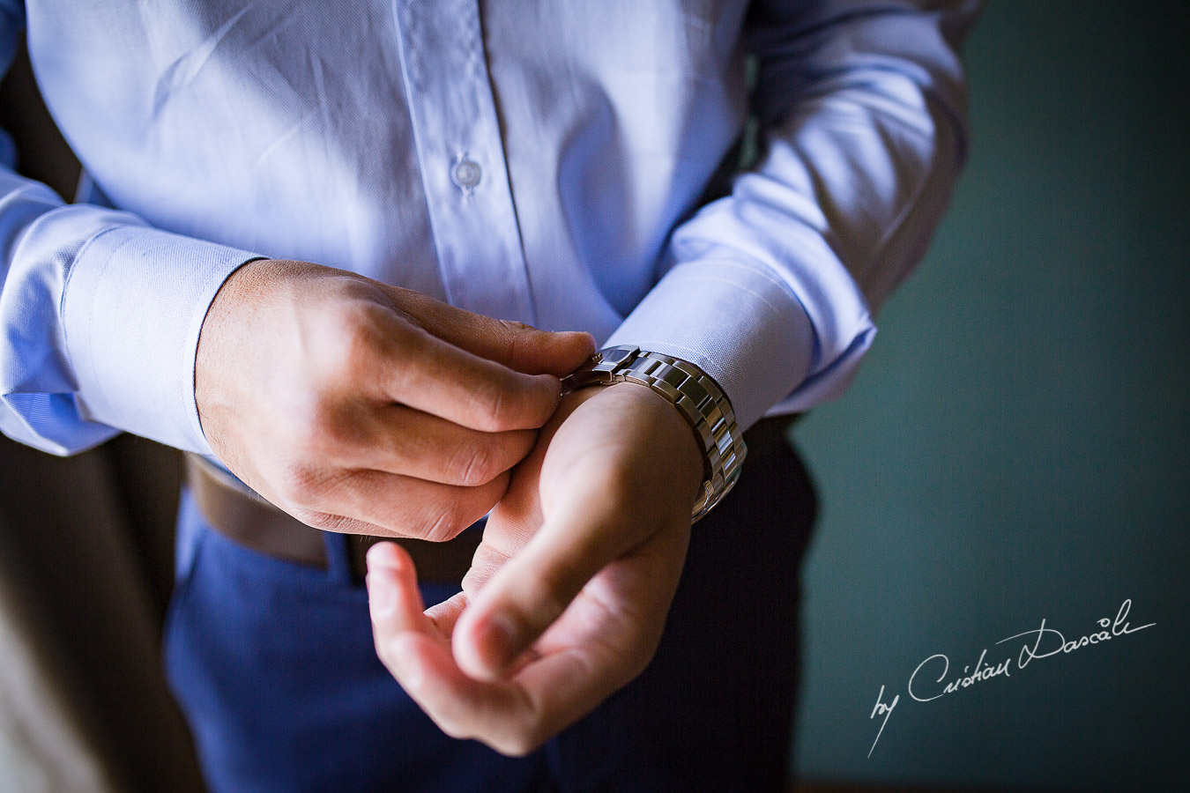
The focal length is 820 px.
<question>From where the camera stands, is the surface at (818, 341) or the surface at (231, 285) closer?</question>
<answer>the surface at (231, 285)</answer>
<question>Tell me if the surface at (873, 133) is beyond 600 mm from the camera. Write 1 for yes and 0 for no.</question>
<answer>0</answer>
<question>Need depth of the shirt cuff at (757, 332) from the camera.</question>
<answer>around 316 mm</answer>
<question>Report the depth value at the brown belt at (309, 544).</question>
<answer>around 362 mm</answer>
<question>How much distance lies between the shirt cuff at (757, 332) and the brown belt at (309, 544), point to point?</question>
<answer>around 214 mm</answer>
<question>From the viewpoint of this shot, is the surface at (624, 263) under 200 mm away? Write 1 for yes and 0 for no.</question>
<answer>0</answer>
